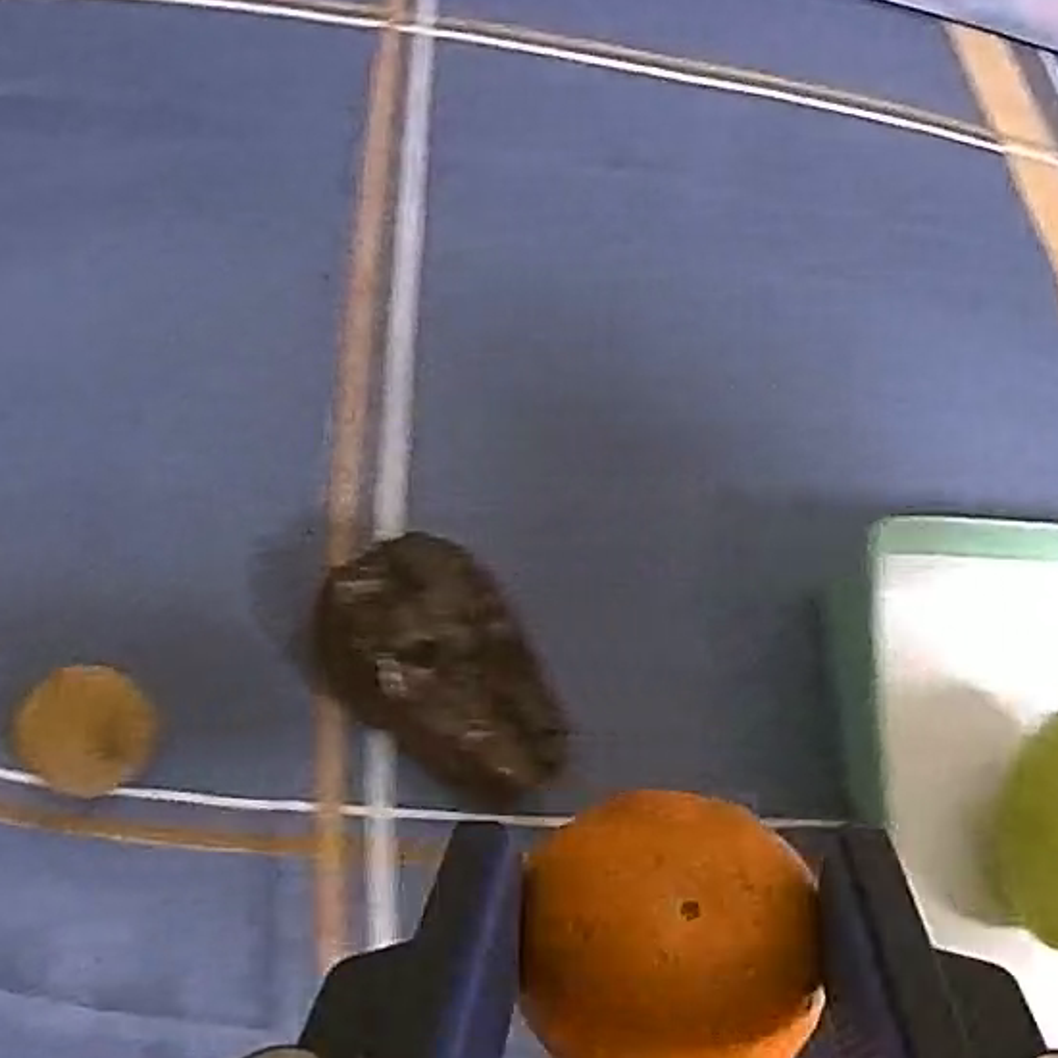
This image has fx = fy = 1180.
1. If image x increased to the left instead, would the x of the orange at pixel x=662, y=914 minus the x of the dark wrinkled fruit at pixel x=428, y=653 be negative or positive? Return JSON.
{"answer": "negative"}
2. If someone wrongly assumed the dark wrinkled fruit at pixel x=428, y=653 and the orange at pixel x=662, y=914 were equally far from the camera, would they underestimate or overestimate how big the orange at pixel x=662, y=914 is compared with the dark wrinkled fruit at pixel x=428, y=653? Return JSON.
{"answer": "overestimate"}
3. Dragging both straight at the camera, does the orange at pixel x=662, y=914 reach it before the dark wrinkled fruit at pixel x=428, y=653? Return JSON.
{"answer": "yes"}
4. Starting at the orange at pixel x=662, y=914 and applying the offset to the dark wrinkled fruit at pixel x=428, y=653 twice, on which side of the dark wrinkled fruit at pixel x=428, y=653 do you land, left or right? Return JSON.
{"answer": "left"}
